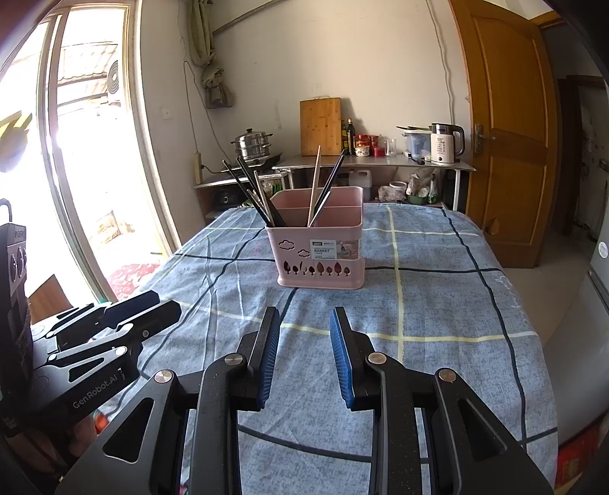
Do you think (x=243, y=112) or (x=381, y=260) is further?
(x=243, y=112)

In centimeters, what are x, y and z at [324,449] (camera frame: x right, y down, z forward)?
(2.0, 18.6, 16.7)

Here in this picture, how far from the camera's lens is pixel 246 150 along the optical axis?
57.70 inches

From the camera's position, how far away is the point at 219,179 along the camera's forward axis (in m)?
1.508

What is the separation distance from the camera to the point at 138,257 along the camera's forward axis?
2210 millimetres

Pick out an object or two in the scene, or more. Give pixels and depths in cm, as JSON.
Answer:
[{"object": "pink plastic utensil basket", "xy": [320, 259], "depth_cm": 36.1}, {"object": "table", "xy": [457, 305], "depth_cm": 29.0}]

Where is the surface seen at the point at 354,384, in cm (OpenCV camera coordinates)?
(1.8, 4.4, 7.0)

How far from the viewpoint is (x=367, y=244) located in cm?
47.6

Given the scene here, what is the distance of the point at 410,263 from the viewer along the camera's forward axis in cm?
39.9

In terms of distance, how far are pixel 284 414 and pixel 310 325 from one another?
134 mm

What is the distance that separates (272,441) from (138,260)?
269.1cm

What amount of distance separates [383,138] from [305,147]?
585 millimetres

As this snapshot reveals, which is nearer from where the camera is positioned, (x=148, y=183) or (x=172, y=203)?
(x=148, y=183)

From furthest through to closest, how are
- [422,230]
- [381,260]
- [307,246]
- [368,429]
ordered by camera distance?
[422,230] > [381,260] > [307,246] > [368,429]

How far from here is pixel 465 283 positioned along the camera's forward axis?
0.328m

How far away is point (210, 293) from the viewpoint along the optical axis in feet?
1.316

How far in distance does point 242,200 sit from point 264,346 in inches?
65.81

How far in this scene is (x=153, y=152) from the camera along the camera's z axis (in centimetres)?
116.7
